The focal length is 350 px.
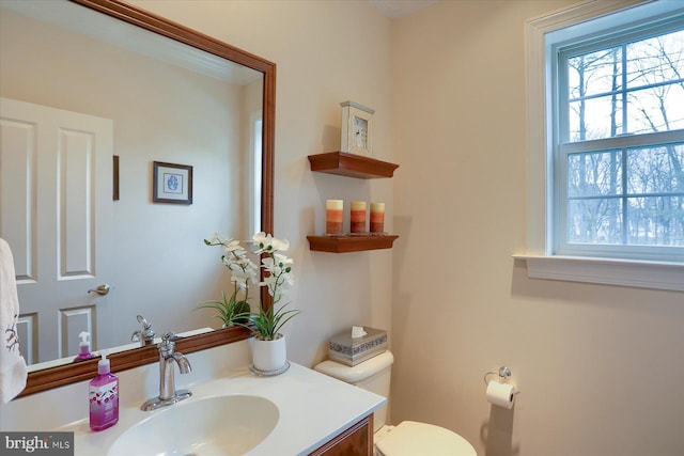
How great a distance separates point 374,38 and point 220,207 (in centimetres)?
125

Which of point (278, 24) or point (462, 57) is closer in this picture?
point (278, 24)

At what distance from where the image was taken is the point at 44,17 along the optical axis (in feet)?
2.87

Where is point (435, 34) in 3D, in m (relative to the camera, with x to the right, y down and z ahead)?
(0.47, -0.98, 1.78)

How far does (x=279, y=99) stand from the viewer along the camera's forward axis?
1380 millimetres

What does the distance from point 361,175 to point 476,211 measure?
562mm

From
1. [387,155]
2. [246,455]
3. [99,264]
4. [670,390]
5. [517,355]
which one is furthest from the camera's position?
[387,155]

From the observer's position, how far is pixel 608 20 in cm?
137

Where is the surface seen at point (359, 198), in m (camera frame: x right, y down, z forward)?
(0.09, -0.15, 1.75)

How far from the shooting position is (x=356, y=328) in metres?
1.58

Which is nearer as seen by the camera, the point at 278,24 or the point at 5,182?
the point at 5,182

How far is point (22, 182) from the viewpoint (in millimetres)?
841

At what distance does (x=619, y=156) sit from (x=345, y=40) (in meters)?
1.28

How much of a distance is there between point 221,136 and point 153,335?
69 cm

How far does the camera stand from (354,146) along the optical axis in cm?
152

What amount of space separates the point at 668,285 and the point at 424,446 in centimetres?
106

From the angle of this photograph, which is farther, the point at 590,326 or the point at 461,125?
the point at 461,125

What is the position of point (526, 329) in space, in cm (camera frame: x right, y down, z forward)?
(80, 44, 152)

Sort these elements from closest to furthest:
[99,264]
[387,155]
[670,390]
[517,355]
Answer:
[99,264]
[670,390]
[517,355]
[387,155]

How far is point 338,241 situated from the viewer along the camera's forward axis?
4.61 feet

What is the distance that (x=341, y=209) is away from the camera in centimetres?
149

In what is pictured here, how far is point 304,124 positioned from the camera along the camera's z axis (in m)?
1.46

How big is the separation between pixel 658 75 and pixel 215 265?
5.97ft
